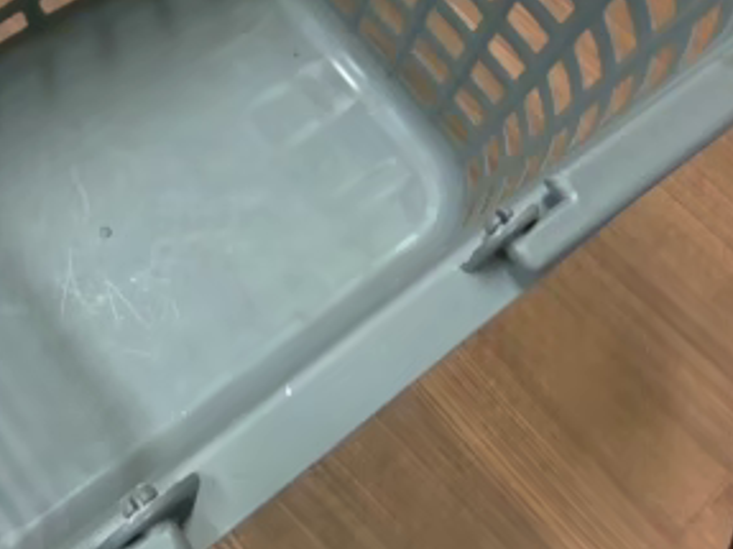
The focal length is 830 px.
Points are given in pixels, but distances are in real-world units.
> I'm wondering how far point <305, 116> is from point <19, 205>.
160 millimetres.
> How far is point <333, 164> from me, looking through this camera?
455 millimetres.
> how far away is point <67, 384> from point <37, 453>
36 millimetres.
> In this picture, how far from the camera is point <67, 384>?
404 millimetres.
> Say the depth of point <305, 116>.
459 millimetres.
> Give the 3D distance separating point <95, 376> and point <121, 111>.
144 millimetres.
> Find the distance between point <95, 376> and the camera.
407 millimetres.
